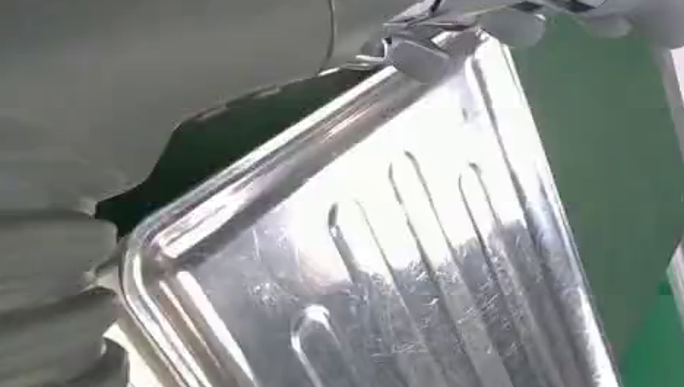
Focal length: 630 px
Q1. Estimate, in the real 3D scene, the distance from the spot at (171, 329) to the spot at (189, 292). Use cm.
A1. 1.3

Q2. Please tell me whether the spot at (189, 292) or the spot at (643, 53) is farther from the camera.
A2. spot at (643, 53)

Q3. Give the depth of the spot at (171, 329) relative to the camera. Use cm.
A3. 20.9

Q4. At what distance from the camera does the spot at (522, 212) appear, in cm?
A4. 34.7

Q5. How far does the spot at (522, 212) sit from the spot at (643, 53), in cm?
A5. 40.5

